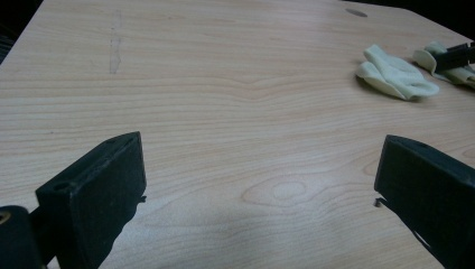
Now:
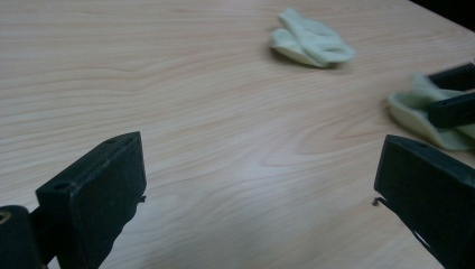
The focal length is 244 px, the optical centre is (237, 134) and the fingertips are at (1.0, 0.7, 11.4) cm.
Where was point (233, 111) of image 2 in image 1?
[333, 126]
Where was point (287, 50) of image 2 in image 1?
[376, 81]
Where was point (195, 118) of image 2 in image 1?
[303, 127]
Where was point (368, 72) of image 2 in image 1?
[451, 109]
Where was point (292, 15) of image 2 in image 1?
[377, 51]
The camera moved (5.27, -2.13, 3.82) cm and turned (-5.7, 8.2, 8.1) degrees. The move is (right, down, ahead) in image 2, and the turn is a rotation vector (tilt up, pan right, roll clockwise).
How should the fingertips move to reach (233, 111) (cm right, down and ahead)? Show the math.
In image 1: (333, 126)
Lens distortion: small
With the camera's turn undone = (333, 126) rotated by (5.7, -8.2, -8.1) degrees = (292, 92)
Shift in x = 292 - 233 = 59 px
Pixels from centre = 292 - 237 = 55 px
Depth = (focal length × move right - pixels from centre × move ahead) / shift = (244 × 5.27 - 55 × 3.82) / 59 = (1285.88 - 210.1) / 59 = 1075.78 / 59 = 18.2 cm
Right of the camera = (x - centre x) × depth / focal length = (233 - 237) × 18.2 / 244 = -0.3 cm
Down from the camera = (y - centre y) × depth / focal length = (111 - 134) × 18.2 / 244 = -1.7 cm
Offset = (right, down, depth) - fingertips = (-0.3, -1.7, 18.2) - (1.0, 0.7, 11.4) = (-1.3, -2.4, 6.8) cm
Would closing now pinch that exact spot? no
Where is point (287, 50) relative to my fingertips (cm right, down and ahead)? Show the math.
In image 1: (376, 81)
Lens distortion: small
With the camera's turn undone = (376, 81) rotated by (5.7, -8.2, -8.1) degrees = (326, 43)
Shift in x = 326 - 287 = 39 px
Pixels from centre = 326 - 237 = 89 px
Depth = (focal length × move right - pixels from centre × move ahead) / shift = (244 × 5.27 - 89 × 3.82) / 39 = (1285.88 - 339.98) / 39 = 945.9 / 39 = 24.3 cm
Right of the camera = (x - centre x) × depth / focal length = (287 - 237) × 24.3 / 244 = 5.0 cm
Down from the camera = (y - centre y) × depth / focal length = (50 - 134) × 24.3 / 244 = -8.4 cm
Offset = (right, down, depth) - fingertips = (5.0, -8.4, 24.3) - (1.0, 0.7, 11.4) = (4.0, -9.1, 12.9) cm
Would closing now pinch that exact spot? no
